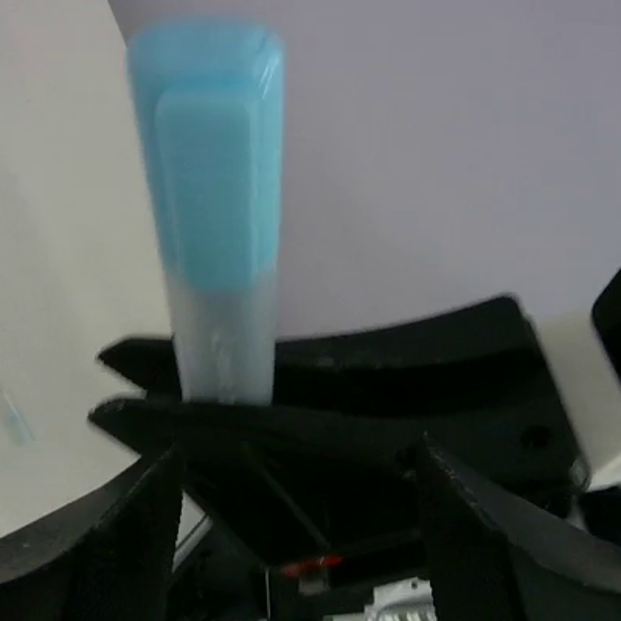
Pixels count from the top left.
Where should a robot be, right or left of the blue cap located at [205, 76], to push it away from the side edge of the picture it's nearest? Left
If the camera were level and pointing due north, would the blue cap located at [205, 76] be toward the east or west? West
